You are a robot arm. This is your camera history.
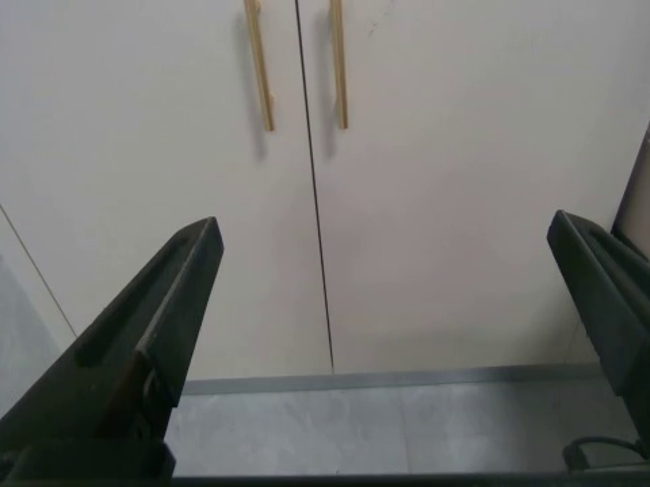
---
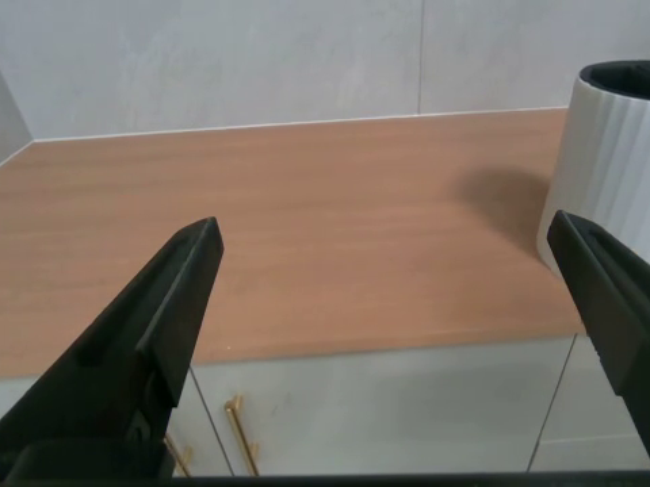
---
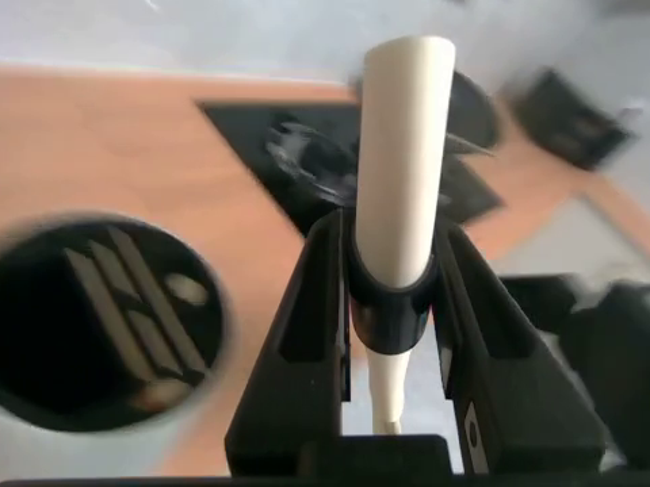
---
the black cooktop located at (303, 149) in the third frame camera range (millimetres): 768
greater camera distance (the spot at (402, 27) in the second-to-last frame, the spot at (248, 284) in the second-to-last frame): spot at (402, 27) in the second-to-last frame
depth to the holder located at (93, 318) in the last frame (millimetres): 236
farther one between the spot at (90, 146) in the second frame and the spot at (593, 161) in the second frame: spot at (90, 146) in the second frame
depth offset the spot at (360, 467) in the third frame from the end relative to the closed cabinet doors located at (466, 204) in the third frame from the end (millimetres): 192
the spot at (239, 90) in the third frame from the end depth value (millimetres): 468
